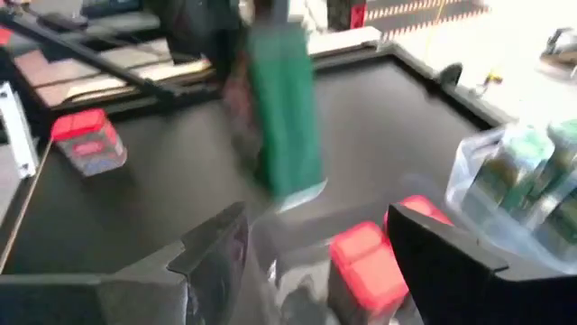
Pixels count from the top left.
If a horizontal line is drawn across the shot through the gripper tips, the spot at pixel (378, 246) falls below it.
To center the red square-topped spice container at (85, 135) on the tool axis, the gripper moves 313 millimetres left and 54 millimetres down.
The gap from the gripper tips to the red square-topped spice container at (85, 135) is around 448 millimetres.
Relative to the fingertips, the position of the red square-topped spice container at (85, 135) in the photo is higher.
